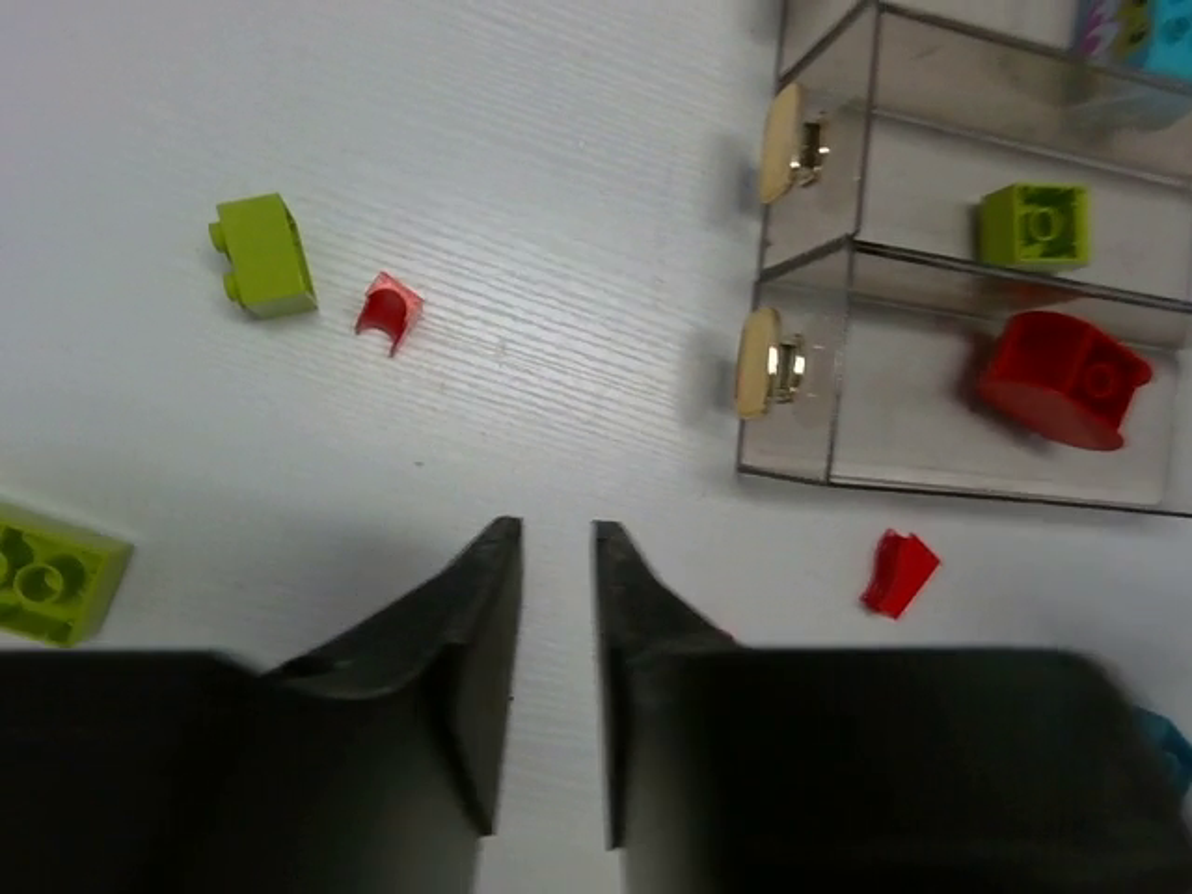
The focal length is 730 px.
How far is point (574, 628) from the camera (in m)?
0.281
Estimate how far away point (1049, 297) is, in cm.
27.1
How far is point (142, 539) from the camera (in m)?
0.246
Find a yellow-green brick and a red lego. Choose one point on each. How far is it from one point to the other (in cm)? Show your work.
Yellow-green brick: pixel (254, 231), depth ≈ 22.3 cm
Red lego: pixel (1066, 380), depth ≈ 27.6 cm
Gap across the image ≈ 28.8 cm
Depth gap = 27.6 - 22.3 = 5.3 cm
Total distance = √(gap across the image² + depth gap²) = √(28.8² + 5.3²) = 29.3 cm
